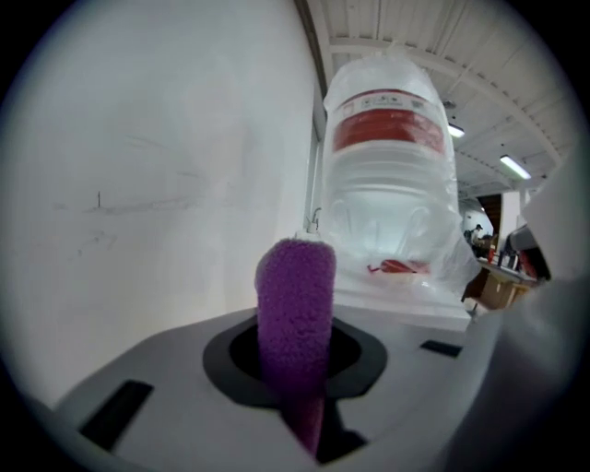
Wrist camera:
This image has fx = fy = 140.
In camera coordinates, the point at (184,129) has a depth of 18.7 cm.
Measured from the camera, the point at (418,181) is 14.3 cm away.
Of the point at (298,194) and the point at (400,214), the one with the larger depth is the point at (298,194).
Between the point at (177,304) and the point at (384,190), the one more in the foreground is the point at (384,190).
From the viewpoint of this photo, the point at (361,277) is 21.1 cm away.
